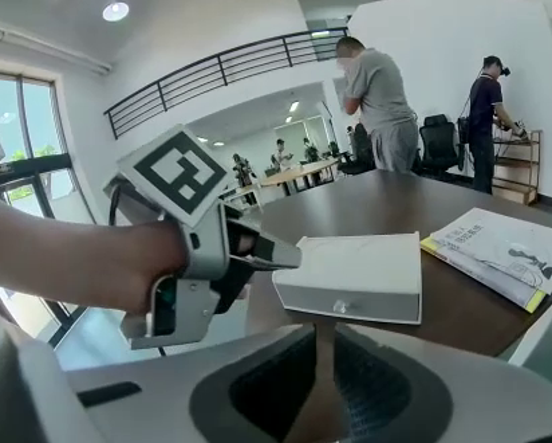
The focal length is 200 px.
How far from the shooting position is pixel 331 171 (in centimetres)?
411.2

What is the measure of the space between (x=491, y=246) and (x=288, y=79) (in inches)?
186.40

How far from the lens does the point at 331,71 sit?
379.1 cm

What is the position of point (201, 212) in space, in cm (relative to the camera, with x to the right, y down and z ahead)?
(-5.2, -0.6, 14.3)

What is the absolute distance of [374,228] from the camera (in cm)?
52.3

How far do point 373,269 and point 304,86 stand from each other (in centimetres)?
475.1

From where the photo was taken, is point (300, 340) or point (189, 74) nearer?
point (300, 340)

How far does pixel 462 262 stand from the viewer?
26.4 centimetres

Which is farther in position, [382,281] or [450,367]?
[382,281]

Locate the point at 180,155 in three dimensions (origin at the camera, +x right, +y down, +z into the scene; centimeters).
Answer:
(-7.2, -4.8, 14.7)

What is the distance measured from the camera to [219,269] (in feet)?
0.484

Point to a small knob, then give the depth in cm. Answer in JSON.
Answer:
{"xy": [336, 308], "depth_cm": 29.7}

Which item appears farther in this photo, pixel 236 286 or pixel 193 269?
pixel 236 286

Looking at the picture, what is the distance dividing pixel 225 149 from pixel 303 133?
205.0 centimetres

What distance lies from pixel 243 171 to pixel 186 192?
202.48 inches

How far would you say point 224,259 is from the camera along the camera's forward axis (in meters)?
0.148

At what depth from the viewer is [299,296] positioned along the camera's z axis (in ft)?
1.104

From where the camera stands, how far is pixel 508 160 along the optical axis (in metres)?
1.269
